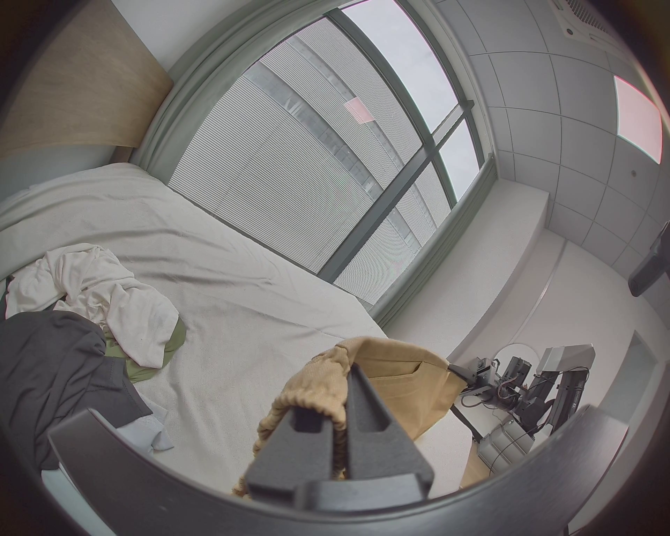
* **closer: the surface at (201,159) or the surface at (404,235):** the surface at (201,159)
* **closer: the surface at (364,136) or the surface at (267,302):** the surface at (267,302)
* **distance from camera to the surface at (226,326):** 39.1 cm
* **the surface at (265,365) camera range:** 38.1 cm
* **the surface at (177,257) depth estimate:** 43.0 cm
